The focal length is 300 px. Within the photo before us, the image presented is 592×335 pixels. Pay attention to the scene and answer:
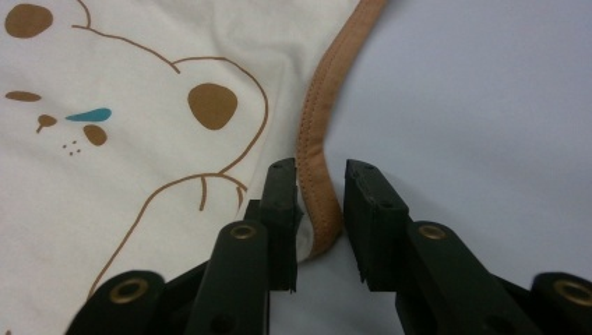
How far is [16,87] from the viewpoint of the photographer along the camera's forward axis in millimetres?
143

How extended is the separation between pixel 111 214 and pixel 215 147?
0.045 metres

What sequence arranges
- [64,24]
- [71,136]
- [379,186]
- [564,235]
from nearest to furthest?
1. [379,186]
2. [564,235]
3. [71,136]
4. [64,24]

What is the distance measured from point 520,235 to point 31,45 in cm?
22.9

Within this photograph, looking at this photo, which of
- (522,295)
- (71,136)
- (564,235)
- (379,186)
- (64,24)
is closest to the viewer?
(522,295)

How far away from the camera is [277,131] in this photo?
0.117m

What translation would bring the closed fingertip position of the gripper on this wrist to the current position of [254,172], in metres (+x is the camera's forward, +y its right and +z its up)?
(0.000, -0.024, 0.007)

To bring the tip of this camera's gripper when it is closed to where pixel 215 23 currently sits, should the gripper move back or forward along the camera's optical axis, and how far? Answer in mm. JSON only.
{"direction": "forward", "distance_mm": 28}

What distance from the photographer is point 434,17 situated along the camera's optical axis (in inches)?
5.51

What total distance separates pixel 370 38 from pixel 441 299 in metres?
0.119

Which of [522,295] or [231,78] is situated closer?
[522,295]

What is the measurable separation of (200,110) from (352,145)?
6.4 cm

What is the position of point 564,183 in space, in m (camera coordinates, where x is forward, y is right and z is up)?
(0.110, 0.099, -0.006)

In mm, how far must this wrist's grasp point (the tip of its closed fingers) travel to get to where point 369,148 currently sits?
27

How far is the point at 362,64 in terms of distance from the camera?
13.3cm

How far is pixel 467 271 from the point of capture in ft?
0.191

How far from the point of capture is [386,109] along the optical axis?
4.90 inches

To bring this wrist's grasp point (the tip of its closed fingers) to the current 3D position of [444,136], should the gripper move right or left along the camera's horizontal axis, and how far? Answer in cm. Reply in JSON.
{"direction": "right", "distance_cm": 5.0}

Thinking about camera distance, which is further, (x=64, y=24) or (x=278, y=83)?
(x=64, y=24)

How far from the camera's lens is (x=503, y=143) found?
0.117 m

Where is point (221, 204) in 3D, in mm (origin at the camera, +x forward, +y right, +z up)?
(110, -27, -13)

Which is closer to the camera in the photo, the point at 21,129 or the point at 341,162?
the point at 341,162

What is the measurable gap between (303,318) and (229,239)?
5.0cm

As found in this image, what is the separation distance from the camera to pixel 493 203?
10.9cm

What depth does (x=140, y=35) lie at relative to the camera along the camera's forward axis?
0.147 m

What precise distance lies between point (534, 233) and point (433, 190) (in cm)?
3.6

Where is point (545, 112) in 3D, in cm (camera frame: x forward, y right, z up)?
(12.1, 10.0, 2.2)
